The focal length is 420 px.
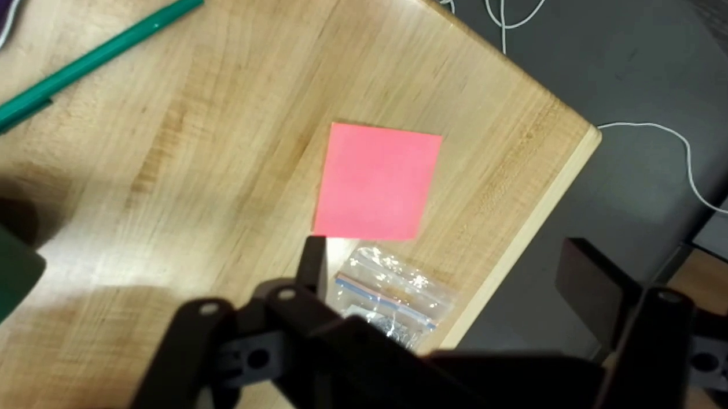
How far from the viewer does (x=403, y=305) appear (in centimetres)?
32.8

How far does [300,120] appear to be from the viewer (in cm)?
25.0

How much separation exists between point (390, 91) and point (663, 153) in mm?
2061

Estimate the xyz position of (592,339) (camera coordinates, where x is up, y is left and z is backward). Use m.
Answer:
(-0.723, -1.216, -2.251)

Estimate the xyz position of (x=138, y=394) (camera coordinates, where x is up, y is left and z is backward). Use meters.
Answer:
(-0.036, 0.042, -0.080)

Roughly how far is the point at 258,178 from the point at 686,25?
6.499 feet

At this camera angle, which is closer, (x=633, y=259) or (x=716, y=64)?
(x=716, y=64)

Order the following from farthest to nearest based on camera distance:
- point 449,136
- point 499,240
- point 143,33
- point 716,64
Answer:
1. point 716,64
2. point 499,240
3. point 449,136
4. point 143,33

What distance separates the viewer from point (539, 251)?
185.5cm

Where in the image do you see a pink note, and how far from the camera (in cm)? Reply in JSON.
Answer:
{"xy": [378, 182], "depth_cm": 28.3}

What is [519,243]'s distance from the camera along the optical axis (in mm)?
344

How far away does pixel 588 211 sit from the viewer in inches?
72.68

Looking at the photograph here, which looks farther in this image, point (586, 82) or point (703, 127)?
point (703, 127)

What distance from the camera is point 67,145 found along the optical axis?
217 mm

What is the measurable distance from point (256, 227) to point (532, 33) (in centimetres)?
142.9

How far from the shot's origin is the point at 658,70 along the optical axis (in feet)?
5.442

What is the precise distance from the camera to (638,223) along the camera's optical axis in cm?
198.4

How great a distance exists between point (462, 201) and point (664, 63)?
5.984 feet
